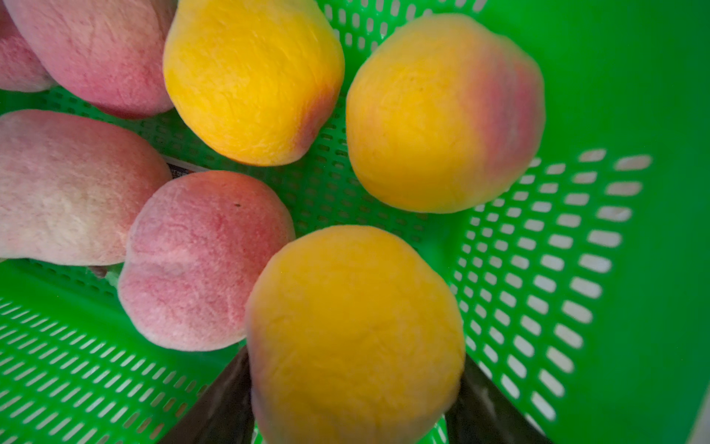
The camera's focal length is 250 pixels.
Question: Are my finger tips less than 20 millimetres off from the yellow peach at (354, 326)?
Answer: No

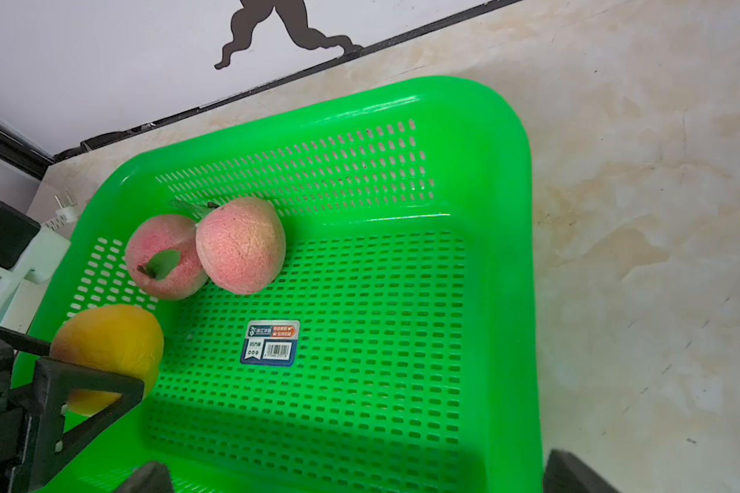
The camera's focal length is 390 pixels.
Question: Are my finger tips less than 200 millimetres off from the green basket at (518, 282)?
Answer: Yes

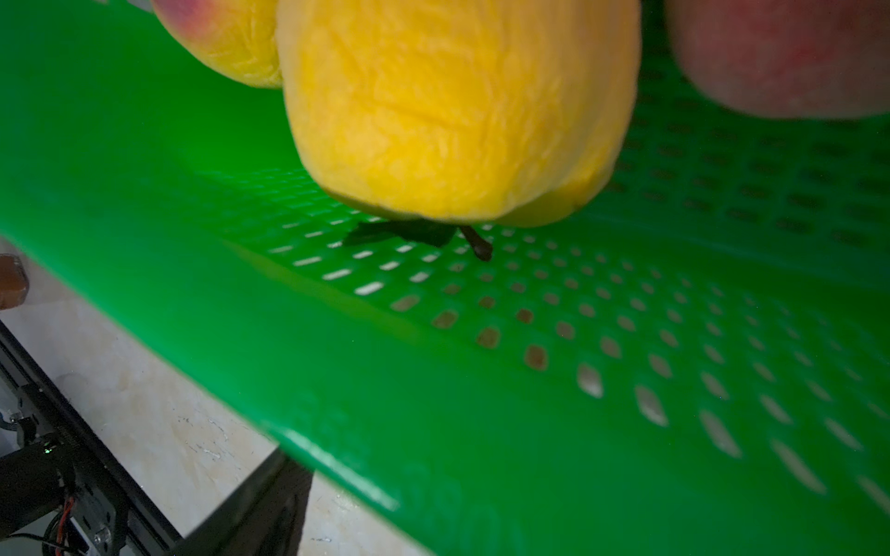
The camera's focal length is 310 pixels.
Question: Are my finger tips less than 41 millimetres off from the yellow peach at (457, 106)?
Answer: No

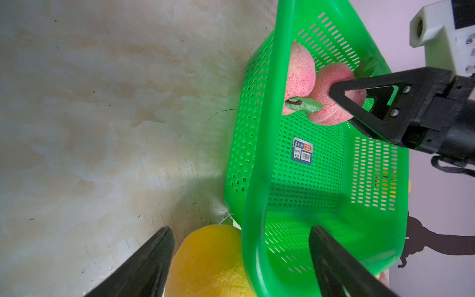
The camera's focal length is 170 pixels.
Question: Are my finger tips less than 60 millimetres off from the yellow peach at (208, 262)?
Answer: Yes

